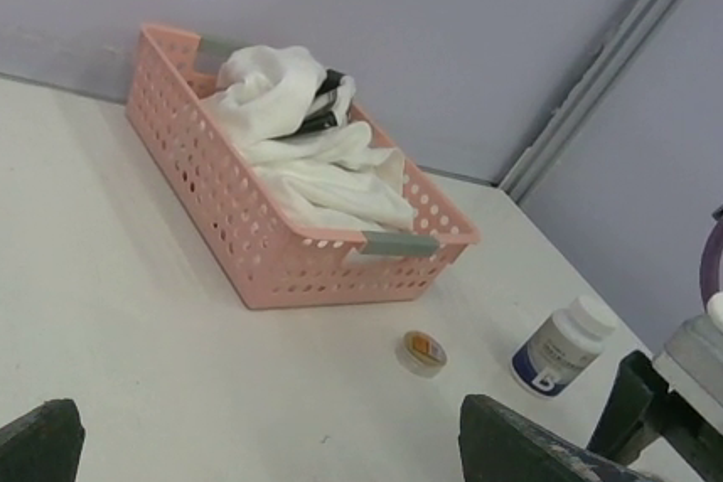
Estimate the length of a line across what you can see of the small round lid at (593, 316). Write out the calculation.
True size ≈ 4.0 cm
Endpoints: (575, 298), (611, 334)
Size in the image = √((611 - 575)² + (334 - 298)²) = 51 px
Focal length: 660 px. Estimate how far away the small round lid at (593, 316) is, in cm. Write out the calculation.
Depth = focal length × true size / size in the image = 660 × 4.0 / 51 = 51.8 cm
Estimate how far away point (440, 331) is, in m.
0.578
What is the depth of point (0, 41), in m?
0.579
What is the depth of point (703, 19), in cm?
76.1
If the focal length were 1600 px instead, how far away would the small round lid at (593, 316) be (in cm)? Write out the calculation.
Depth = focal length × true size / size in the image = 1600 × 4.0 / 51 = 125.5 cm
